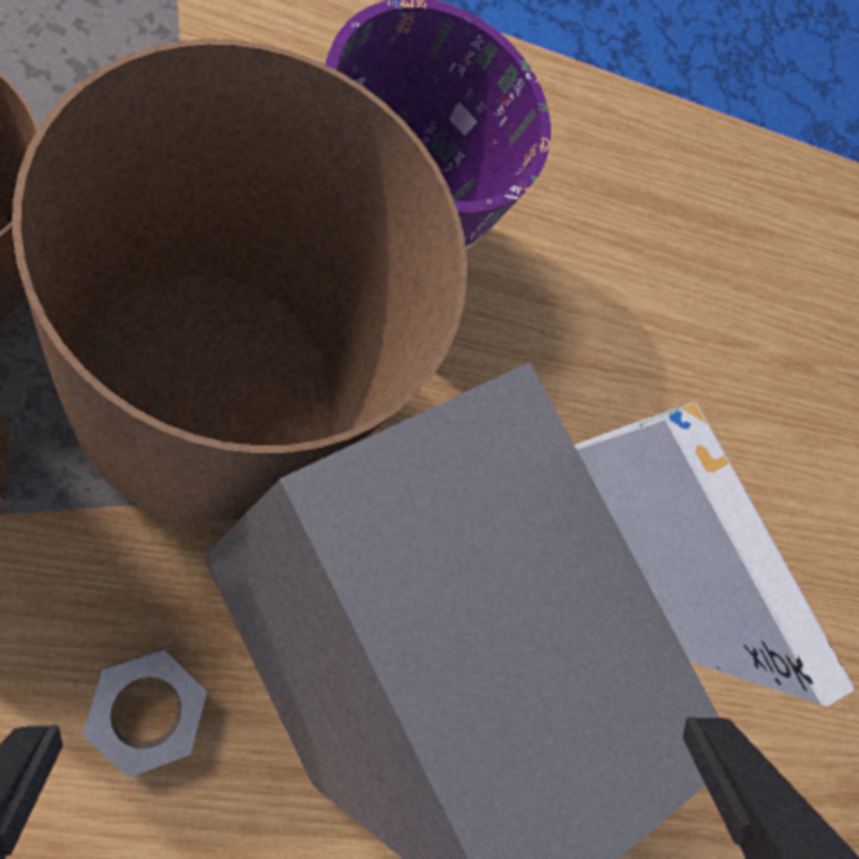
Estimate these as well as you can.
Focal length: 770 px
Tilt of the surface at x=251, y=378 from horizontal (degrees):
0
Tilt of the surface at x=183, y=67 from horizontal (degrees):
90
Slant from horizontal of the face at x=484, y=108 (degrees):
87
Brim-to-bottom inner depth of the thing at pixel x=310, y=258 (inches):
6
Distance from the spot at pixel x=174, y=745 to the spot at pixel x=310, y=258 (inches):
8
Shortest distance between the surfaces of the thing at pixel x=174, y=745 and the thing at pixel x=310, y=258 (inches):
2
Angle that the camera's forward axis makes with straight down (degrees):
26
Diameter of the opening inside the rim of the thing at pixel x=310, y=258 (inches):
5
